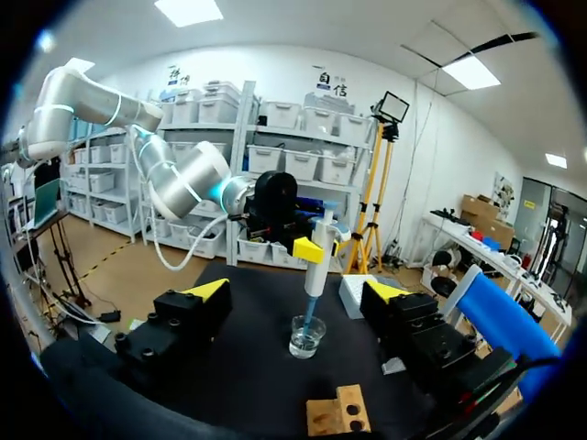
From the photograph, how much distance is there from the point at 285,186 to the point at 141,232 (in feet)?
9.075

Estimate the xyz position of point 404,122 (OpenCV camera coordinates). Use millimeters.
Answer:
(1378, -1186, 2027)

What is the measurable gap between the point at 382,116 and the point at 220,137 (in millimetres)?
1682

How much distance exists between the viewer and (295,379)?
26.5 cm

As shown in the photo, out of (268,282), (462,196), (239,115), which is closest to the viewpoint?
(268,282)

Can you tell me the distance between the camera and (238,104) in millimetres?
1707

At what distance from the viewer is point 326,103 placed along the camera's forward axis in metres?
1.957

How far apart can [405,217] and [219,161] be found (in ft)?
8.530

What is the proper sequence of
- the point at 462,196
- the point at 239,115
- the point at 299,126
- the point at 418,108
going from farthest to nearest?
1. the point at 462,196
2. the point at 418,108
3. the point at 299,126
4. the point at 239,115

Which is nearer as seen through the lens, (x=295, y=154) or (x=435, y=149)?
(x=295, y=154)

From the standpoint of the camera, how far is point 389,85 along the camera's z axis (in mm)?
1897

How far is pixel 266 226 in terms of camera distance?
297 millimetres

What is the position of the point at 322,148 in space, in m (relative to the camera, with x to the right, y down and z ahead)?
(0.270, -0.717, 2.009)

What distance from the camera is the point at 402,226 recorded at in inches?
94.31

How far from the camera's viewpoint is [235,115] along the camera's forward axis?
1.736 meters

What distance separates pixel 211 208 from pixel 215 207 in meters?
0.039

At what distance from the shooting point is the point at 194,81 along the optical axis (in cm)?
177.8

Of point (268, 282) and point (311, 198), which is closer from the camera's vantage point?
point (268, 282)

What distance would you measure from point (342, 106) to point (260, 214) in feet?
7.118

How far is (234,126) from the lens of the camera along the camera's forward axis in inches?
59.37

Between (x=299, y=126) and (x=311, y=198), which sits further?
(x=311, y=198)

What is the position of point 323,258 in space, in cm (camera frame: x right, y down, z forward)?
(3.4, 5.9, 24.7)

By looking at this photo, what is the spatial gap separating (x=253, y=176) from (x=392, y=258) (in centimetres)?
206.7
